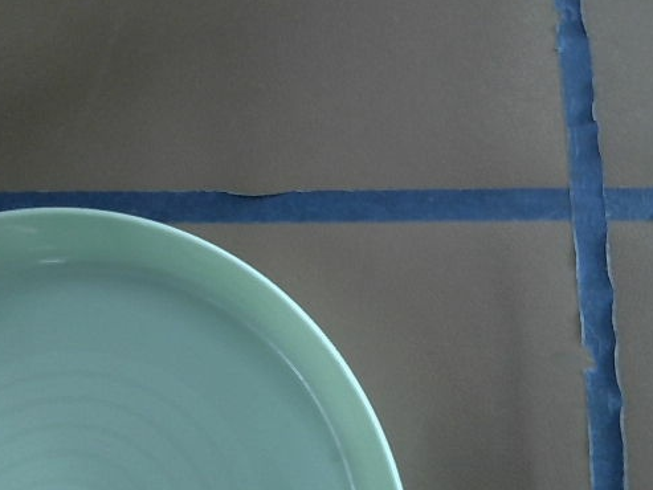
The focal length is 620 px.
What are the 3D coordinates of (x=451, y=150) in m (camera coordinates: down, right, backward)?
(-0.028, 0.036, -0.179)

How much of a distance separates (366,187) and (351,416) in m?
0.07

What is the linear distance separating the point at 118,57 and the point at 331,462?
0.449 ft

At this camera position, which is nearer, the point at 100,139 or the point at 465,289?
the point at 465,289

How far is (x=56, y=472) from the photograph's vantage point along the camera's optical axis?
0.17m

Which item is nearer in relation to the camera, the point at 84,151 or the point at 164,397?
the point at 164,397

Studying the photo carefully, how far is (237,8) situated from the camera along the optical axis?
0.644 feet

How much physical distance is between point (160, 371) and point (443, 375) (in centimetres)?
7.6

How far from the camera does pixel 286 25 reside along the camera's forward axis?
0.635 ft

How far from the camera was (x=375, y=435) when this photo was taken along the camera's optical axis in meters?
0.15

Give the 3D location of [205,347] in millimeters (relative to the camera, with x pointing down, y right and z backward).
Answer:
(28, -32, -168)

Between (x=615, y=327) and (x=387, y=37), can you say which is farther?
(x=387, y=37)

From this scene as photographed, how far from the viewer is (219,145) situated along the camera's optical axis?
0.610ft

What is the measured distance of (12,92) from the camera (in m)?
0.20

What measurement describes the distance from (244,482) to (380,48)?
13.1cm

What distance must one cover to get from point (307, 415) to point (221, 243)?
0.06m

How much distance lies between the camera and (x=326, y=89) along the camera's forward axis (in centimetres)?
18.7

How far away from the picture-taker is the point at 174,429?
16.5cm

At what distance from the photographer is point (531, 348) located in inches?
6.44

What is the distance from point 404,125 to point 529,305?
6.3 cm

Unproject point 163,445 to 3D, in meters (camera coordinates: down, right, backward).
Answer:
(0.053, -0.043, -0.164)
